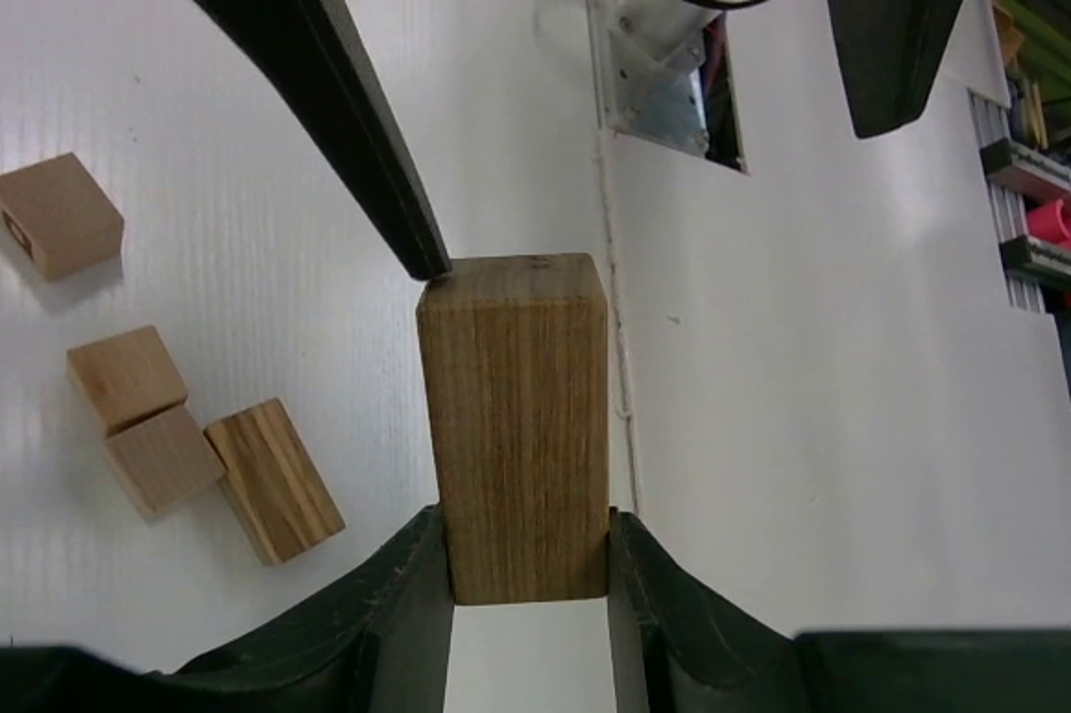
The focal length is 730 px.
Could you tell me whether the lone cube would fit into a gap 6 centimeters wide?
yes
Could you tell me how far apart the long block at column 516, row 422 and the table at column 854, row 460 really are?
46.1 centimeters
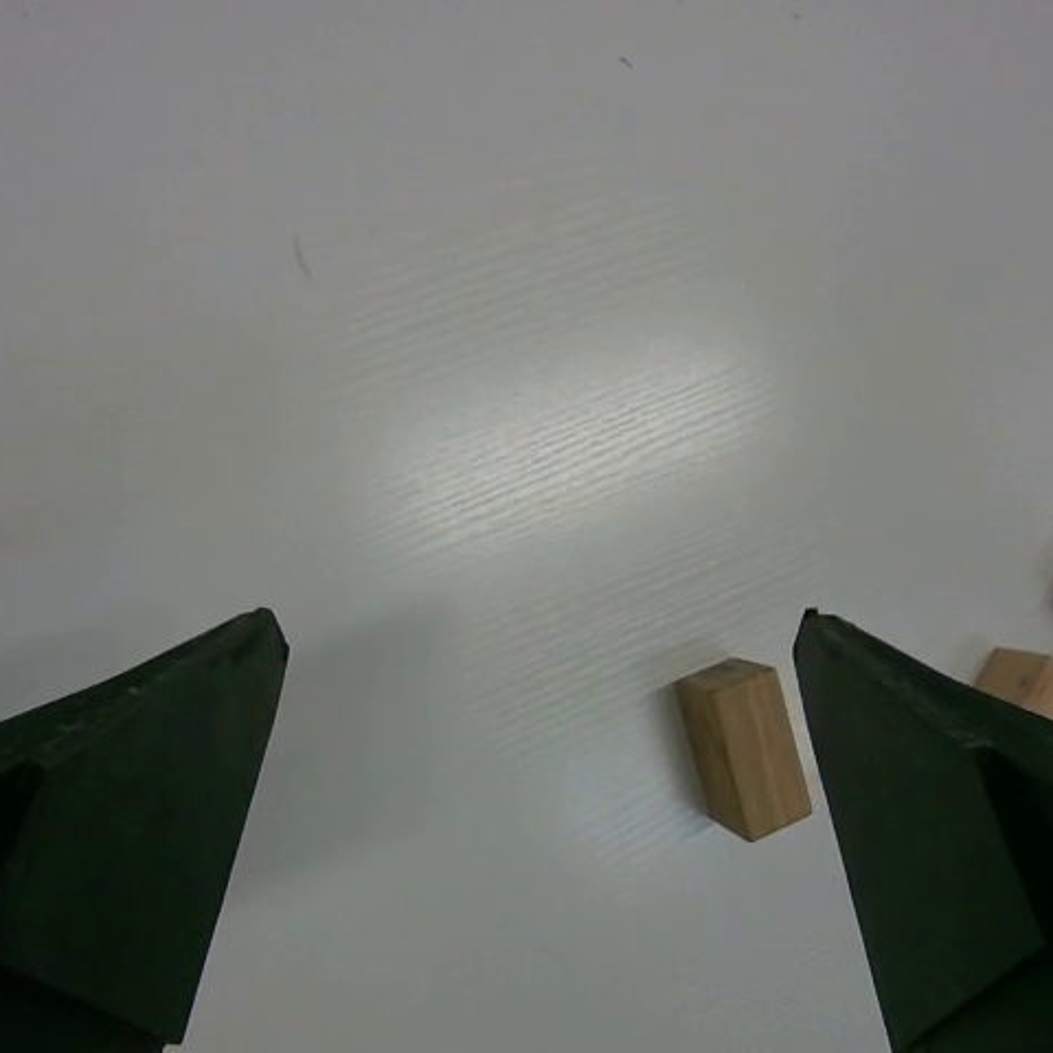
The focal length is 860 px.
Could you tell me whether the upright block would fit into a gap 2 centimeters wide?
no
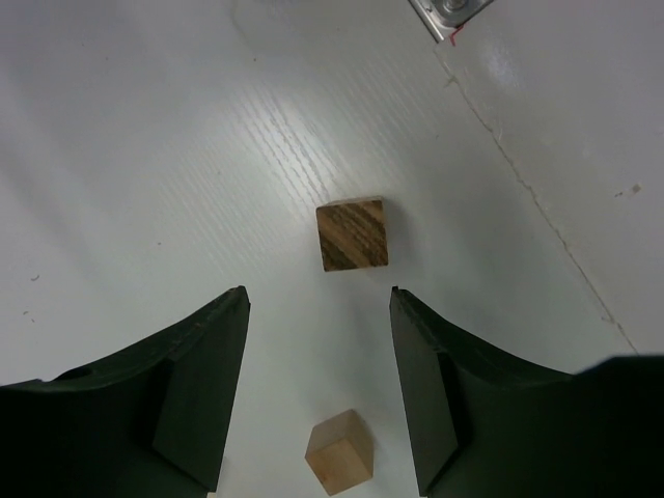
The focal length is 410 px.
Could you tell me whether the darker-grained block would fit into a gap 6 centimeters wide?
yes
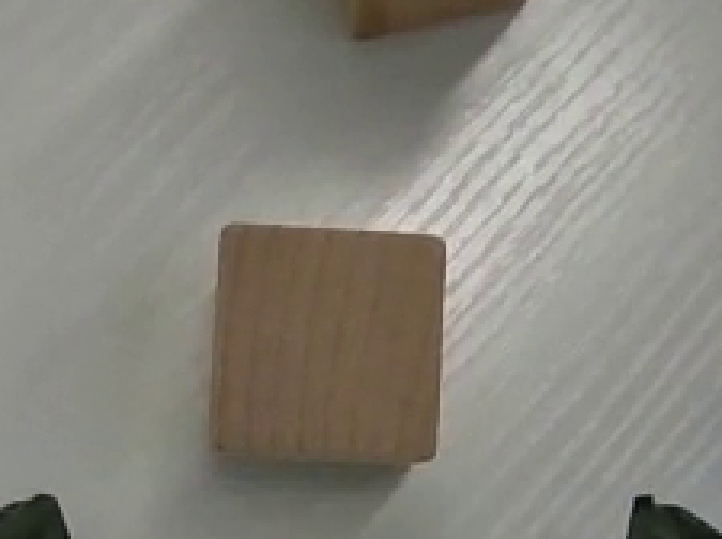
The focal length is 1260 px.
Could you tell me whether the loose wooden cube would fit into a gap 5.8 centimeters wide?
yes
